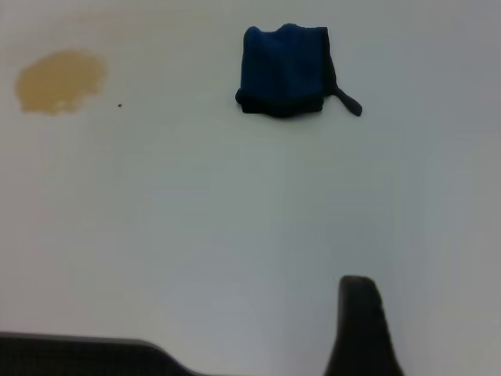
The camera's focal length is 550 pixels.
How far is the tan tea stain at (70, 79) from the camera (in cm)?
58.6
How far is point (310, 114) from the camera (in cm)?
58.8
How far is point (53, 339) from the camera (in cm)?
46.3
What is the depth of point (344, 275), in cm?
48.9
